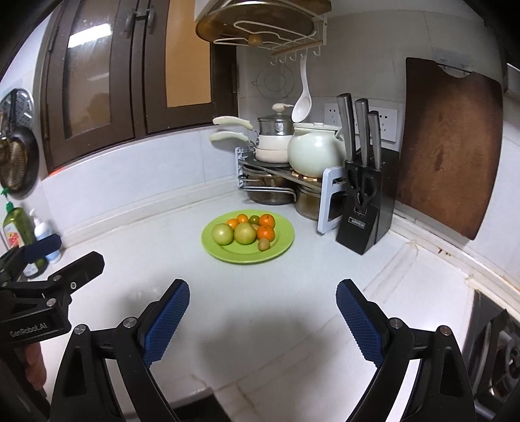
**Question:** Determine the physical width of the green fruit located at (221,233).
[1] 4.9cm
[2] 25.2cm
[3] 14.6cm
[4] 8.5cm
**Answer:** 1

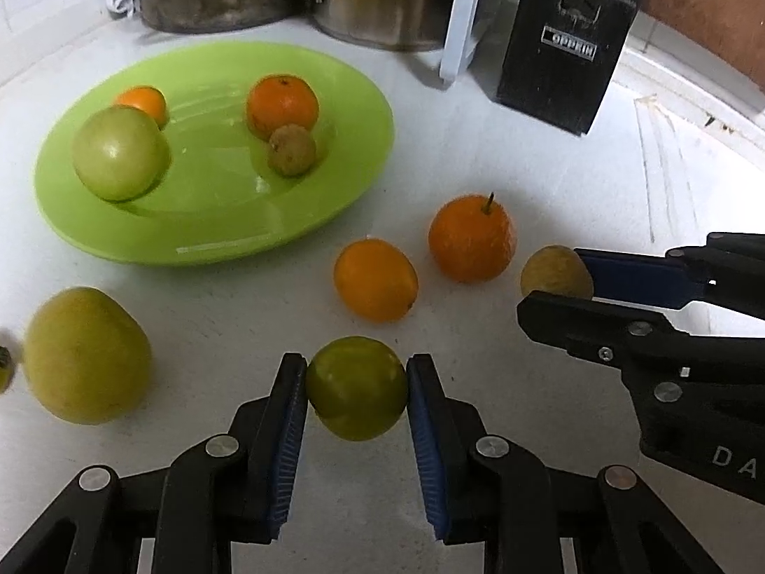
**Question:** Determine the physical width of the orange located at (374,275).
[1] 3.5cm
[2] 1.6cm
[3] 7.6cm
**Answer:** 1

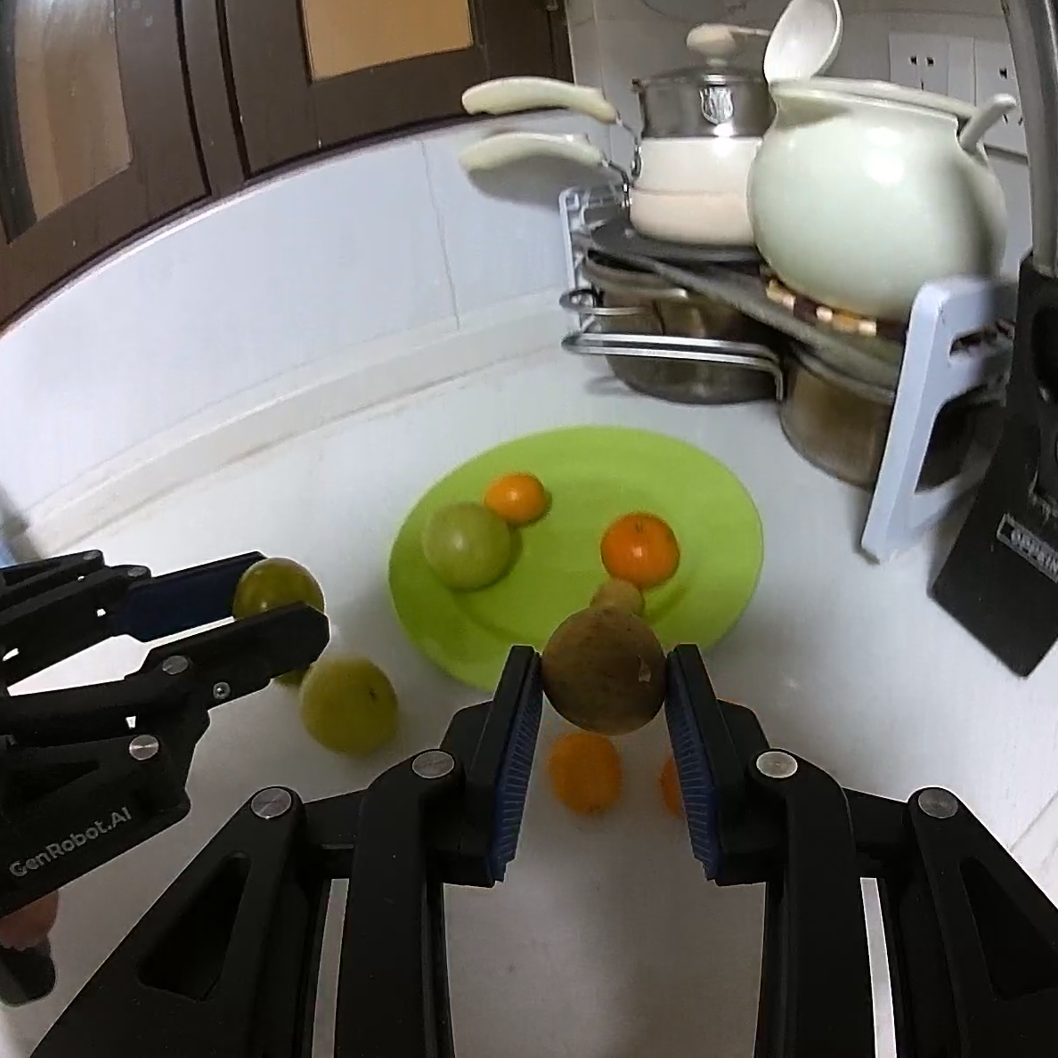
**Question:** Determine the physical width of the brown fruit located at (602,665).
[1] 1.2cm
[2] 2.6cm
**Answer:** 2

